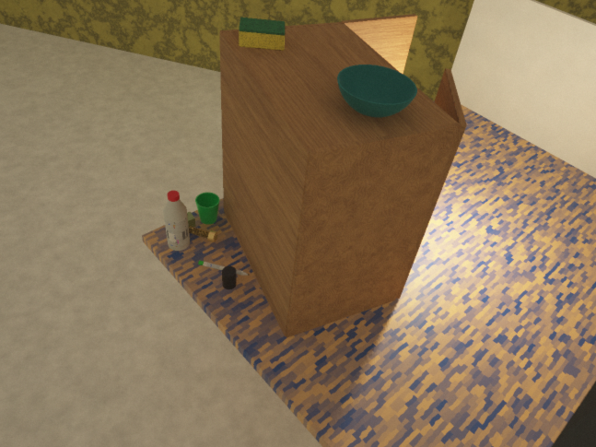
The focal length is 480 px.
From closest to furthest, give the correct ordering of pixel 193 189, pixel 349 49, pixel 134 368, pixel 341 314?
pixel 349 49 < pixel 341 314 < pixel 134 368 < pixel 193 189

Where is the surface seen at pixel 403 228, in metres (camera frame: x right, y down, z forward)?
(0.234, 0.010, 1.060)

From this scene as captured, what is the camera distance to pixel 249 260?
4.353 feet

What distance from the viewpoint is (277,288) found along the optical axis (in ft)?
3.726

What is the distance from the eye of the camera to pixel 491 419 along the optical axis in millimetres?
1065

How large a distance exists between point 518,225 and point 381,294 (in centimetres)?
62.9

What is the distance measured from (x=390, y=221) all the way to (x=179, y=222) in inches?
22.35

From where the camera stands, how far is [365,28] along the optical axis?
124.7 cm

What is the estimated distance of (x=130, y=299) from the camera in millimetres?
2219

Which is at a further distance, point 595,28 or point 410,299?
point 595,28

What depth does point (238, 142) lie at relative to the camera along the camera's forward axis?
1161 mm

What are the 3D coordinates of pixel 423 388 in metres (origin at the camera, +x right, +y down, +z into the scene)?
(0.292, 0.384, 1.107)

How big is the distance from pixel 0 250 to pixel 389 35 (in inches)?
81.65

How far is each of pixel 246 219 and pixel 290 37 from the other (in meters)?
0.459

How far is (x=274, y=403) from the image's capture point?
1.919 meters

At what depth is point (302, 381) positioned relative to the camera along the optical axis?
109.6 centimetres

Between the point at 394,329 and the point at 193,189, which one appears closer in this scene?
the point at 394,329

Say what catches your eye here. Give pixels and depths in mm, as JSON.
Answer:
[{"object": "sponge", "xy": [262, 33], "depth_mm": 1031}, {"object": "cylinder", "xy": [228, 277], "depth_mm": 1231}, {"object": "bowl", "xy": [376, 89], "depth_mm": 945}, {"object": "bolt", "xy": [204, 233], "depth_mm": 1371}]
